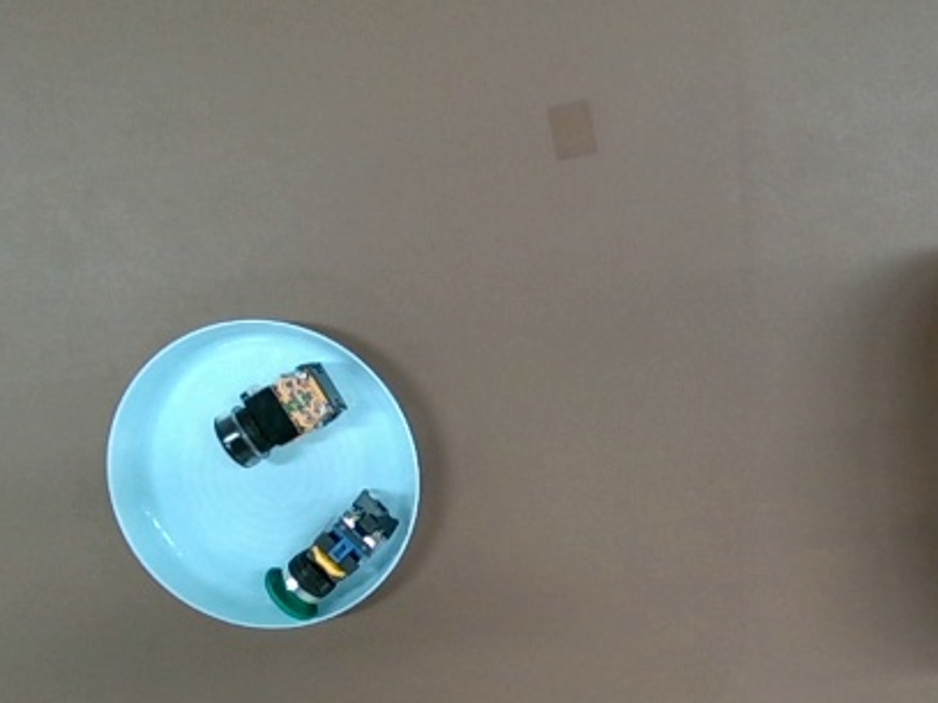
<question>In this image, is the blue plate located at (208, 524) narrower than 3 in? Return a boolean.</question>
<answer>False</answer>
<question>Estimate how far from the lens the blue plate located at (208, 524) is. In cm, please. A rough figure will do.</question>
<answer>55 cm.</answer>
